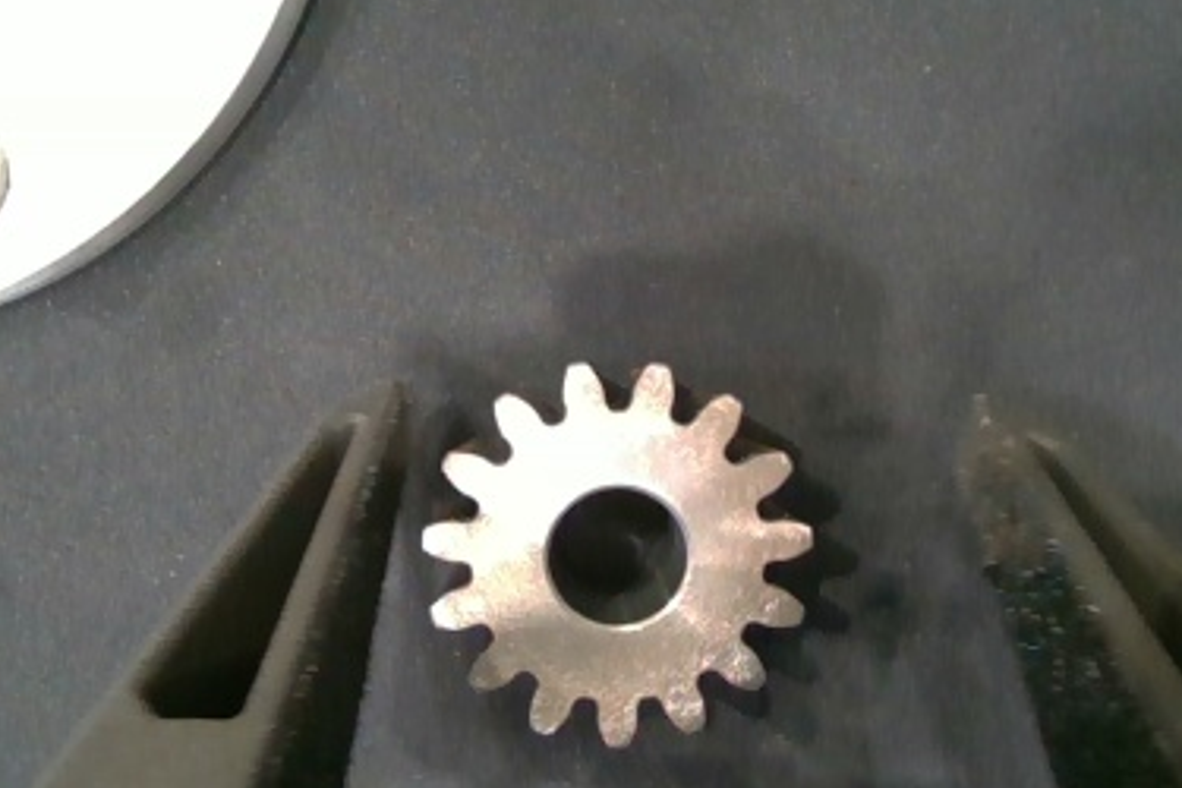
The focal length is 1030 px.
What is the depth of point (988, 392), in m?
0.138
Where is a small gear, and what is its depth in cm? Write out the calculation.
Location: (666, 562)
Opposite edges: (423, 548), (772, 561)
Size in pixels = √((772 - 423)² + (561 - 548)²) = 349 px
True size ≈ 3.9 cm
Depth = focal length · true size / size in pixels = 1030 · 3.9 / 349 = 11.5 cm
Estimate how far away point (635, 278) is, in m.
0.134
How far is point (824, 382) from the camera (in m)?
0.136
